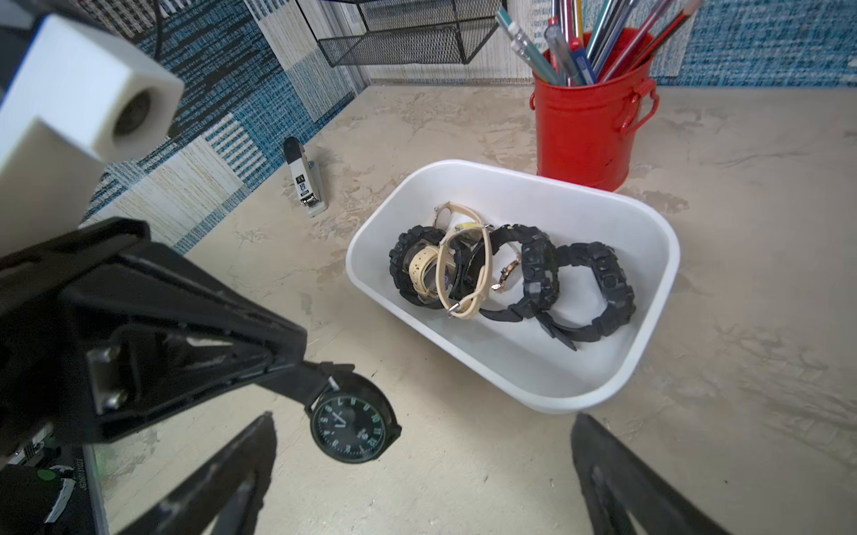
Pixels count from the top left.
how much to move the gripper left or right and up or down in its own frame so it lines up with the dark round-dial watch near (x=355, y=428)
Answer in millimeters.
The gripper should go 39 millimeters left and 63 millimeters down.
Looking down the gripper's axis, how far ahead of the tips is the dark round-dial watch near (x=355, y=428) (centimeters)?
Estimated 4.9 centimeters.
